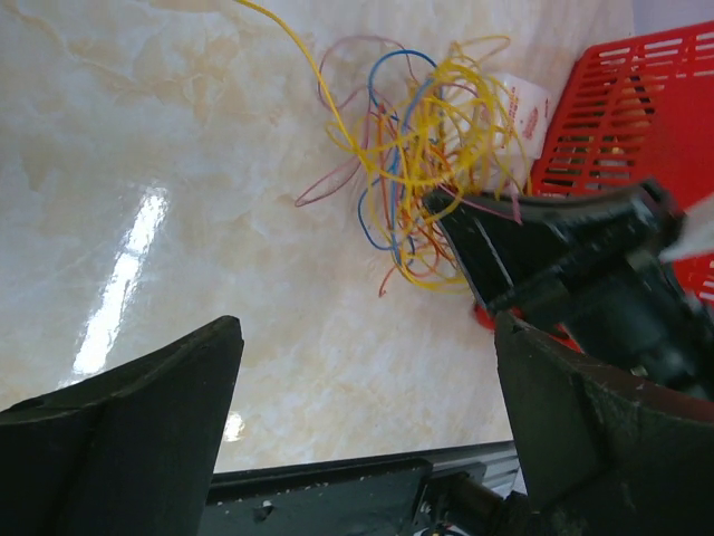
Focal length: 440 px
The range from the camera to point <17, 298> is 18 cm.
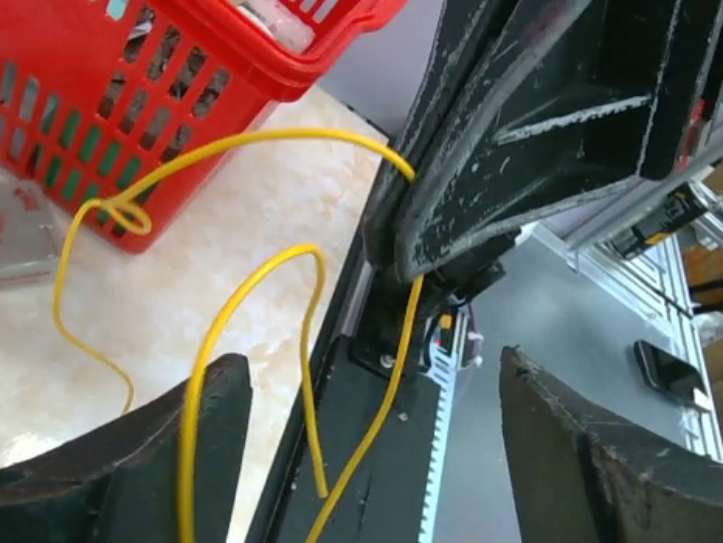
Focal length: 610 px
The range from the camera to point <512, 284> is 74 cm.
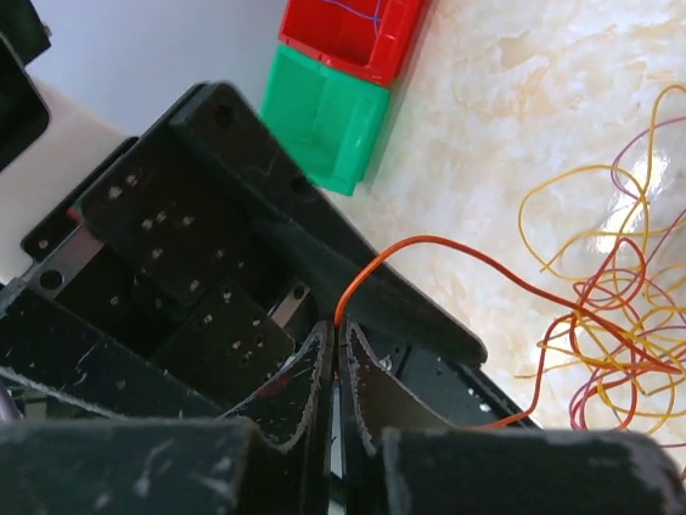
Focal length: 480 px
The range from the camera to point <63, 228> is 14 cm.
